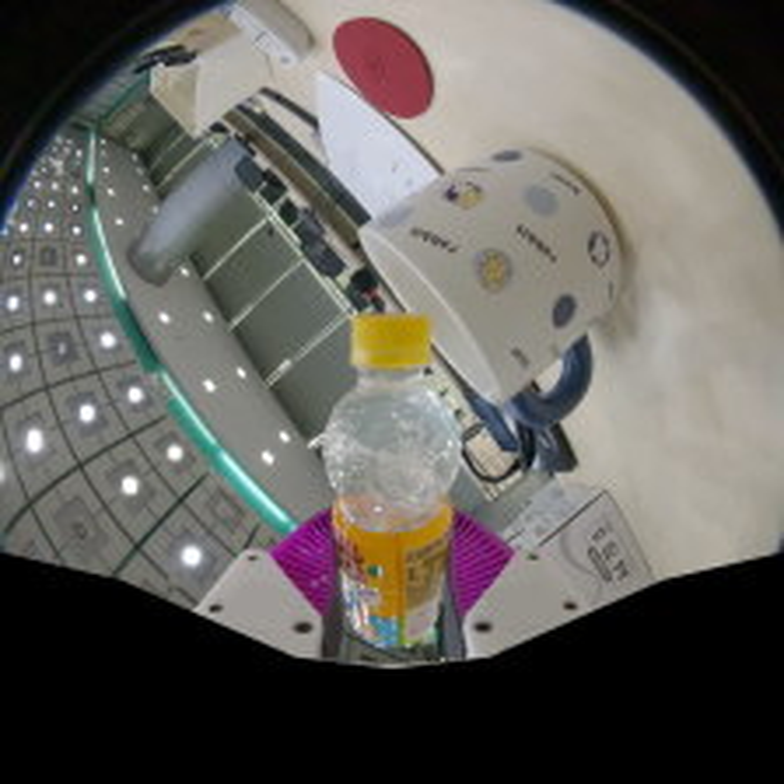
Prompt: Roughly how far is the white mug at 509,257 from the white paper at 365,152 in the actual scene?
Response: About 9 inches.

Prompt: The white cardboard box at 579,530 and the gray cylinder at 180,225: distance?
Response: About 188 inches.

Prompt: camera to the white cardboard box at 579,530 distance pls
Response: About 11 inches.

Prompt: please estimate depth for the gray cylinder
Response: About 116 inches.

